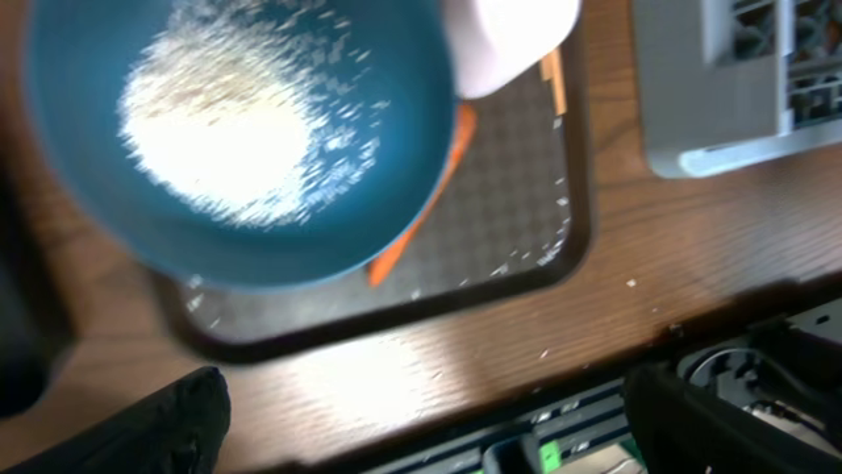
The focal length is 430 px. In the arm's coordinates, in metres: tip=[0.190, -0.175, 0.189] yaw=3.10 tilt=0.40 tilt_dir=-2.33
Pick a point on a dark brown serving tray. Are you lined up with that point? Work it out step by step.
Dark brown serving tray: at (501, 242)
Going straight down, the gripper lands at: (346, 251)
Gap right in the picture ≈ 0.115 m
Gap up in the picture ≈ -0.003 m
Picture right, in the arm's axes = (cos(yaw), sin(yaw)) = (cos(3.10), sin(3.10)) = (-0.999, 0.042)
Picture up, in the arm's axes = (-sin(yaw), cos(yaw)) = (-0.042, -0.999)
Move = gap right · picture right + gap up · picture up = 0.115 · (-0.999, 0.042) + (-0.003) · (-0.042, -0.999) = (-0.115, 0.008) m
Target = tip + move = (0.190, -0.175) + (-0.115, 0.008) = (0.075, -0.167) m
Length of the move = √((-0.115)² + 0.008²) = 0.115 m
Lined up (within 0.02 m)? 0.115 ≥ 0.02, so no
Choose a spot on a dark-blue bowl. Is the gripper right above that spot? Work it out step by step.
Dark-blue bowl: at (92, 34)
Going straight down, the gripper lands at: (346, 251)
Gap right in the picture ≈ -0.125 m
Gap up in the picture ≈ 0.115 m
Picture right, in the arm's axes = (cos(yaw), sin(yaw)) = (cos(3.10), sin(3.10)) = (-0.999, 0.042)
Picture up, in the arm's axes = (-sin(yaw), cos(yaw)) = (-0.042, -0.999)
Move = gap right · picture right + gap up · picture up = -0.125 · (-0.999, 0.042) + 0.115 · (-0.042, -0.999) = (0.120, -0.120) m
Target = tip + move = (0.190, -0.175) + (0.120, -0.120) = (0.310, -0.295) m
Length of the move = √(0.120² + (-0.120)²) = 0.170 m
Lined up (within 0.02 m)? 0.170 ≥ 0.02, so no
